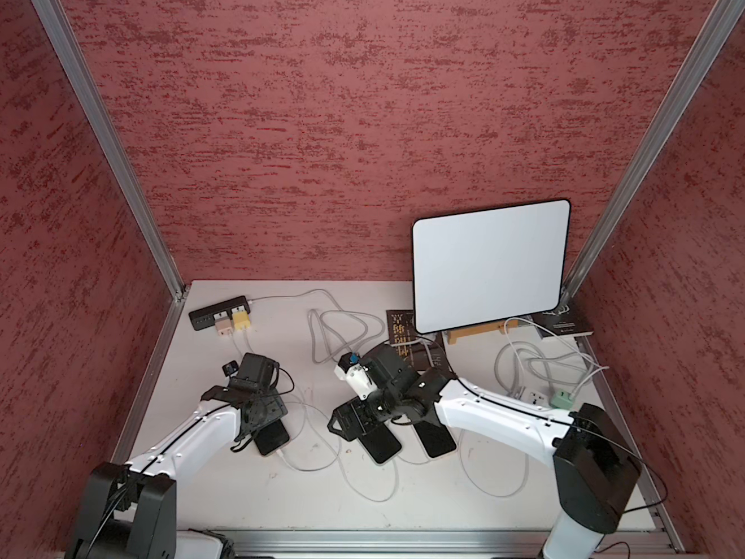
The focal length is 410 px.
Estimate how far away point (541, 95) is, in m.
0.846
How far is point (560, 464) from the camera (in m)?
0.460
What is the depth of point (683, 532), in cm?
83.8
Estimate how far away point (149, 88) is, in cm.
84.0
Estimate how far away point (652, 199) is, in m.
0.933
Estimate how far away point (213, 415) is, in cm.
58.5
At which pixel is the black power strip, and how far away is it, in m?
(203, 317), 1.118 m
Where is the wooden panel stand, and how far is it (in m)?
(501, 326), 1.077 m
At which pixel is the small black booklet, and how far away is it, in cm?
(567, 320), 115.1 cm
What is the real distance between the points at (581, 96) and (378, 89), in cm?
42.2
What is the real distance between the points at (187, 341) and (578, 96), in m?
1.085
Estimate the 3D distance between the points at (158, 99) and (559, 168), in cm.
91.1
